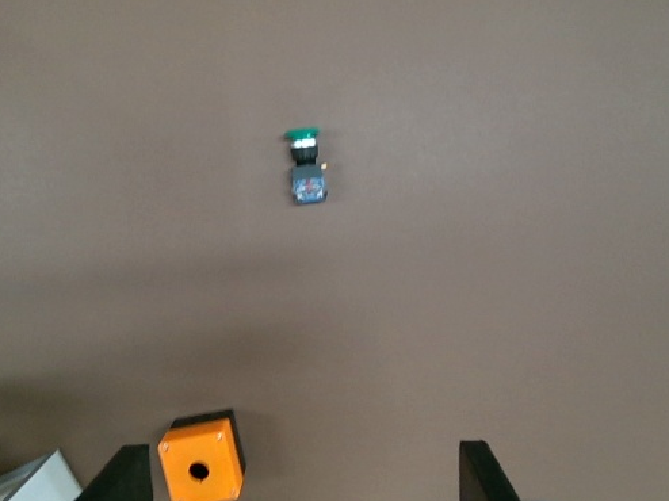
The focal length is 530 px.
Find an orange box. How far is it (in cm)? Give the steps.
Position in the image: (199, 448)
Edge pixels: (163, 468), (241, 452)
Size in the image = sqrt((241 - 163)**2 + (468 - 452)**2) = 80 px
Physical size ~ 8.4 cm
Distance = focal length * physical size / size in the image = 530 * 8.4 / 80 = 55.6 cm
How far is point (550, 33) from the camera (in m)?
0.570
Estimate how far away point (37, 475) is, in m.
0.563
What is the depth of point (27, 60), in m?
0.557
